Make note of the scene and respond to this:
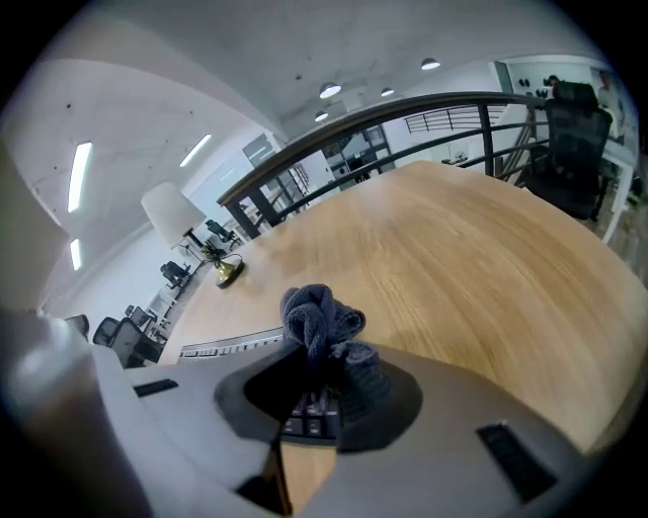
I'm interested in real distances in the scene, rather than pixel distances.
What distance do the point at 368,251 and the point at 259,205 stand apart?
24.32 inches

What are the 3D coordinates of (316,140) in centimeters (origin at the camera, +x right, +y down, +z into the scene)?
(-3.2, -48.9, 51.6)

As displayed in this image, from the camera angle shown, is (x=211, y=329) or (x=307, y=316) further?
(x=211, y=329)

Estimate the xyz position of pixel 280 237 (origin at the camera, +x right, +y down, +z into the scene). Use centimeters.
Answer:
(-15.3, -9.0, 52.5)

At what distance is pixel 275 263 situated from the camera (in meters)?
0.395

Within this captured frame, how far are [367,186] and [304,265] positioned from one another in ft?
1.263

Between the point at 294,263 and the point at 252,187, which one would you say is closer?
the point at 294,263

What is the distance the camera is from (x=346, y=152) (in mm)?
5671

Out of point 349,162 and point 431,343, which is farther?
point 349,162

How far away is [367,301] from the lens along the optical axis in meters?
0.190

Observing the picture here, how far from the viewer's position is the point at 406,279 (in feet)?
0.607

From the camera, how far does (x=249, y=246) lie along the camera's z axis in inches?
25.75

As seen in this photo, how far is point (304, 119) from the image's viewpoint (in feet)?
14.747

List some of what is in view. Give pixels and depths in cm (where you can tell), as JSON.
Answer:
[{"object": "cloth", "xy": [321, 327], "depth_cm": 9.2}, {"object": "keyboard", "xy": [303, 417]}]

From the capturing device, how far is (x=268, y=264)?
1.345 feet

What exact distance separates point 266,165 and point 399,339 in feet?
2.347

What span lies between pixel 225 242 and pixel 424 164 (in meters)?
4.880

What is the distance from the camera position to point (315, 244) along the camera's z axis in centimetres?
36.7
